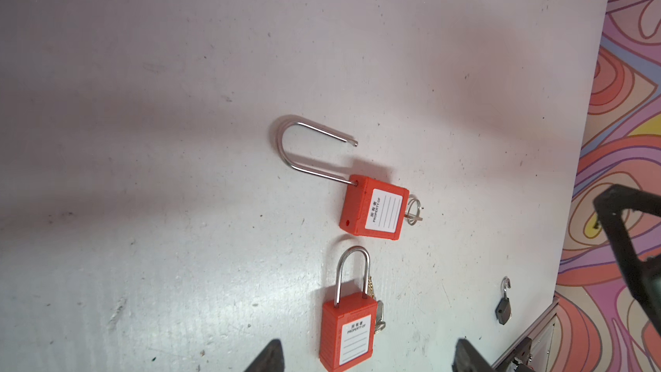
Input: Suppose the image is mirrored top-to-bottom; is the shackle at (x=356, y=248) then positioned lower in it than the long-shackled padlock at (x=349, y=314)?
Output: Yes
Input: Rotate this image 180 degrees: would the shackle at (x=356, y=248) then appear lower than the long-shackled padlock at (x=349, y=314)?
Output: Yes
